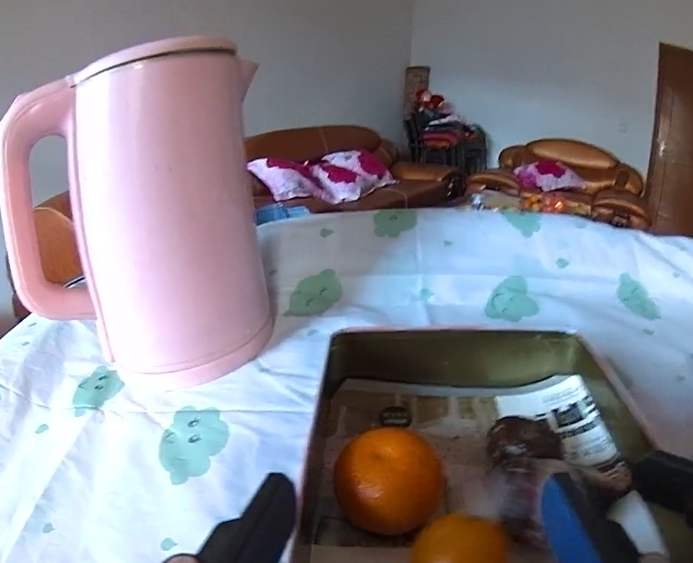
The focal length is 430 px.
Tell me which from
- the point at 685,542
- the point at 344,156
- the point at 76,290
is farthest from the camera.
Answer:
the point at 344,156

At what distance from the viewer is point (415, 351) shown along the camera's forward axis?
9.63 inches

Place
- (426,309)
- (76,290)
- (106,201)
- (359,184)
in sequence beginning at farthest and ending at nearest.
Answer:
1. (359,184)
2. (426,309)
3. (76,290)
4. (106,201)

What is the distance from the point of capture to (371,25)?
3.683m

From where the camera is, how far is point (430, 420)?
227 mm

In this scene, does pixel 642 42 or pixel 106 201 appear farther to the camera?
pixel 642 42

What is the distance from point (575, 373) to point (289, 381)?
0.596ft

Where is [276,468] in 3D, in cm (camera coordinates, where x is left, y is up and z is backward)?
(3.8, -9.3, -20.2)

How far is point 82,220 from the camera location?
24.6 cm

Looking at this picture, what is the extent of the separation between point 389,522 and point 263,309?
0.211 meters

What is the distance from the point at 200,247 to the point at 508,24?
4580 millimetres

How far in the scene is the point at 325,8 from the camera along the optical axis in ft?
10.346

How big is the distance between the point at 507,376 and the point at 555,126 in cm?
425.4

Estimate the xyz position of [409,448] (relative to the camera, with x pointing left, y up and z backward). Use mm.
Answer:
(-25, -67, -161)

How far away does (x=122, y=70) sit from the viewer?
0.210m

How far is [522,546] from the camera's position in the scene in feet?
0.468

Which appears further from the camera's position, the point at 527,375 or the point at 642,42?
the point at 642,42

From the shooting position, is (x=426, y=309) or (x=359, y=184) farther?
(x=359, y=184)

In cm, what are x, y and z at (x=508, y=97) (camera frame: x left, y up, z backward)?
(-152.9, 195.3, -386.4)

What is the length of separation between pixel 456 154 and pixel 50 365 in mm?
3986

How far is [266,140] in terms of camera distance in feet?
9.072

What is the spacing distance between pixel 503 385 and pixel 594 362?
0.205 ft

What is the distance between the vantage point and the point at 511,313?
348 millimetres
